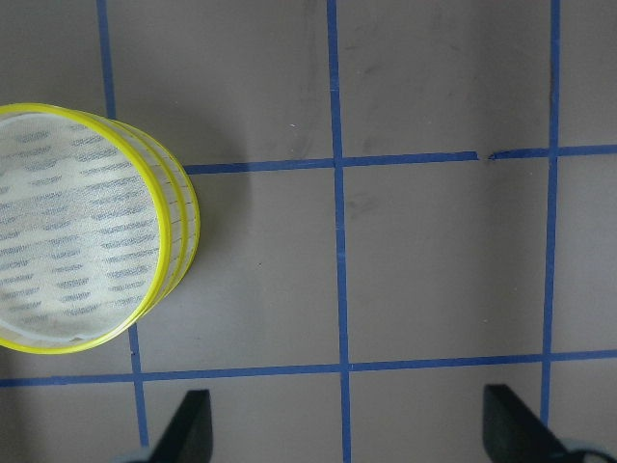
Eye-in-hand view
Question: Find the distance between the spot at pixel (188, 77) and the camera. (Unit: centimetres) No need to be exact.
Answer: I'd estimate 48 centimetres.

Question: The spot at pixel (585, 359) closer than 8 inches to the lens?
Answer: no

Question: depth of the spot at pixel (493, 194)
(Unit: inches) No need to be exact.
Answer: About 19 inches from the camera.

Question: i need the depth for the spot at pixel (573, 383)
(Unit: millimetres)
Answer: 527 millimetres from the camera.

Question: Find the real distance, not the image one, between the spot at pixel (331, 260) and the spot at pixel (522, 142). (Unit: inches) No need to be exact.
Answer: It comes to 10 inches.

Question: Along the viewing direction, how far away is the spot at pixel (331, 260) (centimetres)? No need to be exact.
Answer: 50 centimetres, roughly.

